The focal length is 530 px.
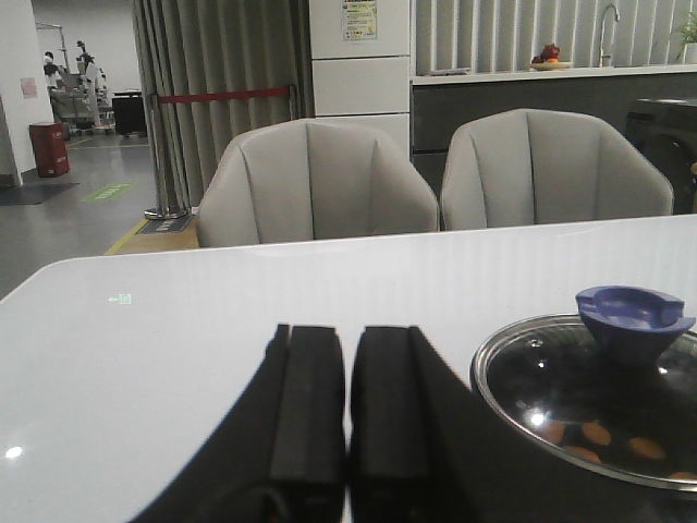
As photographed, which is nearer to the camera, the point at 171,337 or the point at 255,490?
the point at 255,490

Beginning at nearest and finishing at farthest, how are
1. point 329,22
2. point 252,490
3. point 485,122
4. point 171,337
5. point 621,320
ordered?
point 252,490
point 621,320
point 171,337
point 485,122
point 329,22

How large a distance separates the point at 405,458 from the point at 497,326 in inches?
20.91

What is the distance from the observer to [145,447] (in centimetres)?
41.5

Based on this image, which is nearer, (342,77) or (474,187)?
(474,187)

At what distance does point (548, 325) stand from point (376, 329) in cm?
33.3

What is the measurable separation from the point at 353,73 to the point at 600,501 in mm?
3038

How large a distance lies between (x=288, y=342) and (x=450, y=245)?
764mm

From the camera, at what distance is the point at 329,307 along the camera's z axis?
0.641 metres

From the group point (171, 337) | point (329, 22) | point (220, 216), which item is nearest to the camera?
point (171, 337)

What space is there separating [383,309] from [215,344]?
0.196 meters

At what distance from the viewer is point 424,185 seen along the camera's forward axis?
1095 millimetres

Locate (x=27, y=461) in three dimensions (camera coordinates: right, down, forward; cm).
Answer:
(-24.1, 16.8, 40.2)

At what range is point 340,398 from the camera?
0.290ft

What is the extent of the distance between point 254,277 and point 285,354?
659 mm

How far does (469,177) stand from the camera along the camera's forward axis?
113.7cm

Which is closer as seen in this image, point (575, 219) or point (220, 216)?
point (220, 216)

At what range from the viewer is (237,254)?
32.91 inches

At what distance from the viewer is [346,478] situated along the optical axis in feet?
0.245

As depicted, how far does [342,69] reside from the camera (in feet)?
9.683

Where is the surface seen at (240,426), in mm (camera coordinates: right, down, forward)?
(-15, 27, 76)

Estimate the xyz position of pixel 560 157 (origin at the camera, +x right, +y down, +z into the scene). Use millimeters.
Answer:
(466, -176, 1186)

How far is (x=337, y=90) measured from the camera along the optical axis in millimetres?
2999
